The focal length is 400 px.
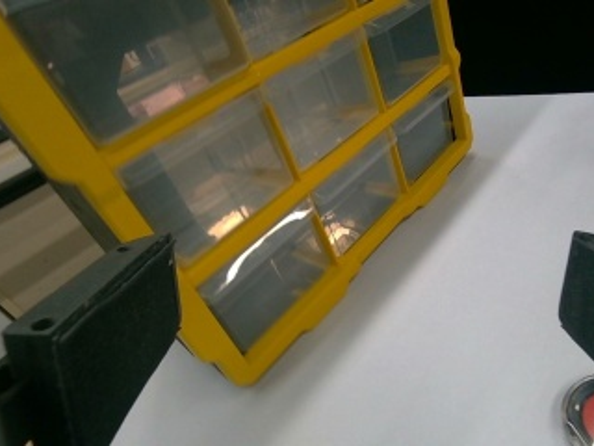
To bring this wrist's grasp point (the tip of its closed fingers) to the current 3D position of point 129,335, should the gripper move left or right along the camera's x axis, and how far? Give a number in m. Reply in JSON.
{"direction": "left", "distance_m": 0.049}

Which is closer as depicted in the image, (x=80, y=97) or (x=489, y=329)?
(x=80, y=97)

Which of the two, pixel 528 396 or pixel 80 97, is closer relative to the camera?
pixel 80 97

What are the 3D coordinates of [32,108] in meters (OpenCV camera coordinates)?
(-0.126, -0.055, 0.201)

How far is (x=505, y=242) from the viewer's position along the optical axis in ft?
1.159

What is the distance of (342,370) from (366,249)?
4.91 inches

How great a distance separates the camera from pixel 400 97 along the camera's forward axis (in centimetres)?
39.6

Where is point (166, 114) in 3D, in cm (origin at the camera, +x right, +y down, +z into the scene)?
(-7.9, -6.6, 25.0)

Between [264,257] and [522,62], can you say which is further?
[522,62]

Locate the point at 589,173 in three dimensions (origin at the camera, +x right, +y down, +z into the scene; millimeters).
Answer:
(296, -50, 384)

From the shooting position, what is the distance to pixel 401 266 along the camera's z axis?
0.379 metres

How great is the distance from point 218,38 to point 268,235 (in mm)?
141

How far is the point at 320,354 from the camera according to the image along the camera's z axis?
0.332 metres

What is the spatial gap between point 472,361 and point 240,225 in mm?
193

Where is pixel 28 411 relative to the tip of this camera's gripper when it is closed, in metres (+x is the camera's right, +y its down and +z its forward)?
(-0.057, 0.020, -0.052)

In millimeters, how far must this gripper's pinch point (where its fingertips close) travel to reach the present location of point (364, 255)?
287

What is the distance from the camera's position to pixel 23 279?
4.185ft

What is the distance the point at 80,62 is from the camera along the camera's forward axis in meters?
0.218

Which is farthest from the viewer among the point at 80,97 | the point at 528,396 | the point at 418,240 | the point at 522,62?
the point at 522,62

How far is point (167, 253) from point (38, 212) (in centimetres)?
139.8

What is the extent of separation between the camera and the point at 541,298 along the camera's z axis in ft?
0.963

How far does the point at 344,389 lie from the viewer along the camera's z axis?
0.297 m

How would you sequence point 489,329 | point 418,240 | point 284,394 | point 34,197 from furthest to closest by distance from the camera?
point 34,197 > point 418,240 > point 284,394 > point 489,329

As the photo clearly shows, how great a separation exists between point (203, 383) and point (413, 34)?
1.271 ft

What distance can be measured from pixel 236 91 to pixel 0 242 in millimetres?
1256

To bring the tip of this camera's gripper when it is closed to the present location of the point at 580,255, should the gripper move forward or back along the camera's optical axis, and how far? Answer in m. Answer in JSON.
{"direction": "back", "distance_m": 0.030}

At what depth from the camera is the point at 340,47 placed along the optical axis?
0.328m
